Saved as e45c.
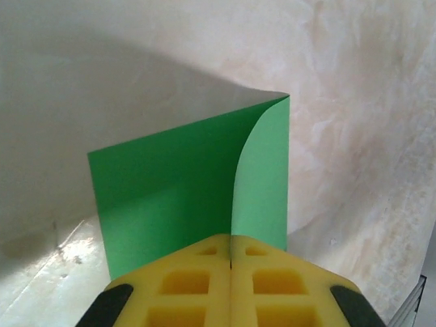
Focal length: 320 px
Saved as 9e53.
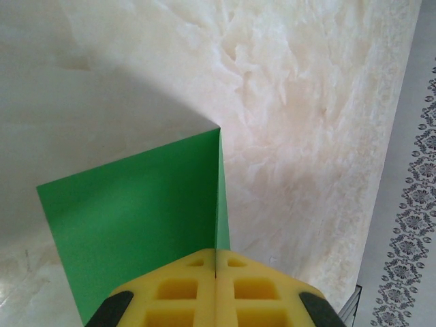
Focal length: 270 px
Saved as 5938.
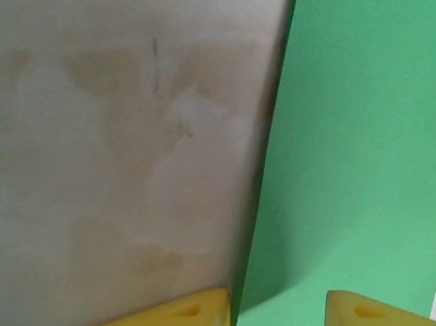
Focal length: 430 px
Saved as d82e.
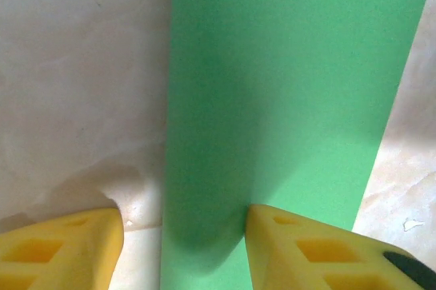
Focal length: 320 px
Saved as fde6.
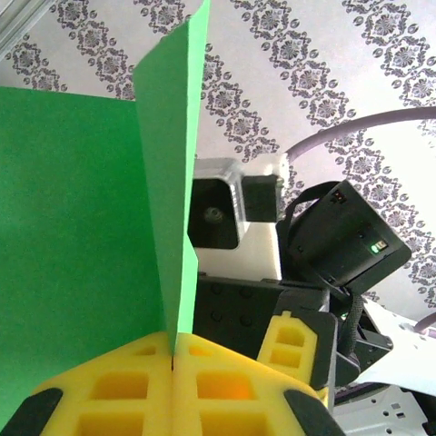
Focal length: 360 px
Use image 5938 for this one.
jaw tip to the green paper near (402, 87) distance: 6.1 cm.
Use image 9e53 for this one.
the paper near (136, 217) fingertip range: 5.1 cm.
